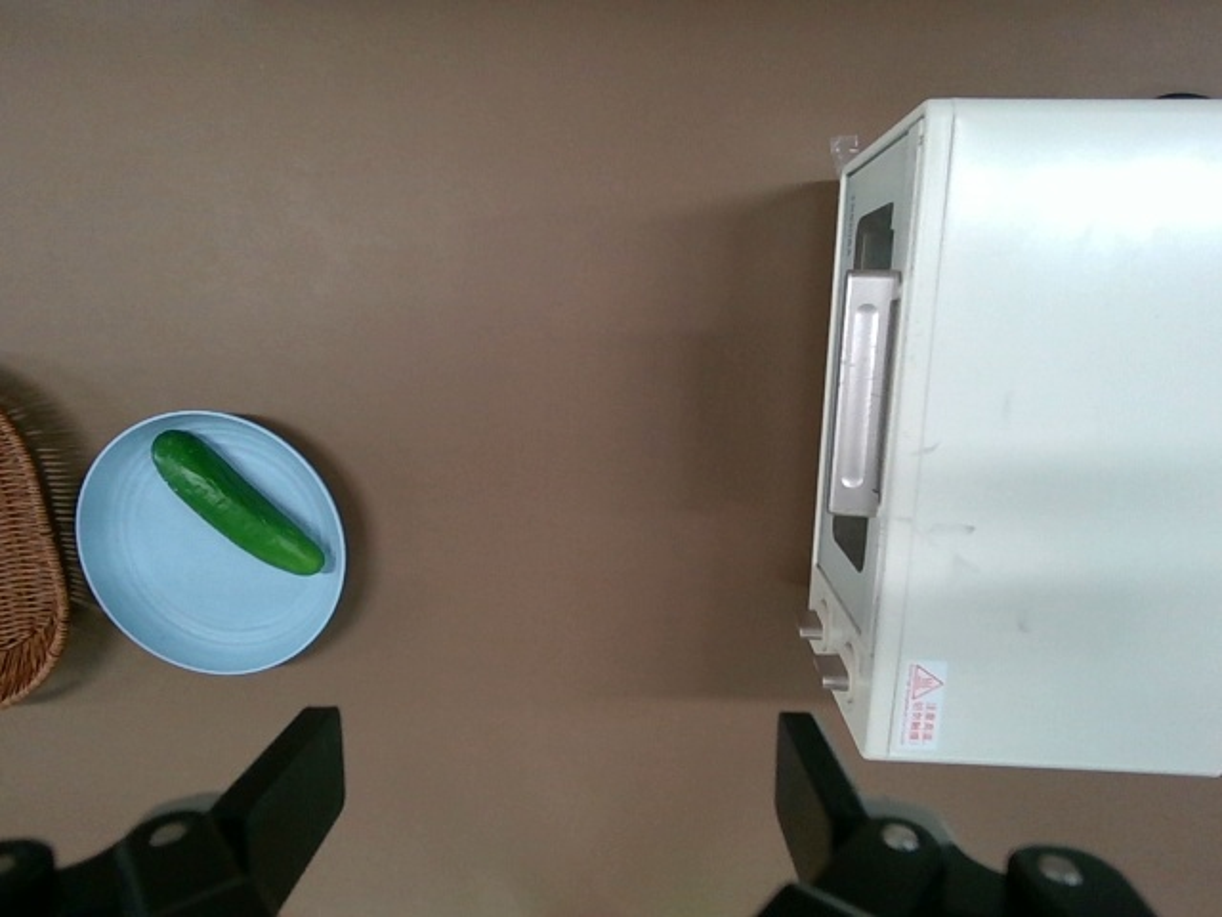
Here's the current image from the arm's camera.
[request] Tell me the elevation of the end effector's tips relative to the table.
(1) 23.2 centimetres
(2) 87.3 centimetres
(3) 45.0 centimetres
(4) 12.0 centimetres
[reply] (3) 45.0 centimetres
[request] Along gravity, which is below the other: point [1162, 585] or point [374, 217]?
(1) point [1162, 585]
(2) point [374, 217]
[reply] (2) point [374, 217]
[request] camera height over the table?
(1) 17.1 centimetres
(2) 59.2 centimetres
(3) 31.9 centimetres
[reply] (2) 59.2 centimetres
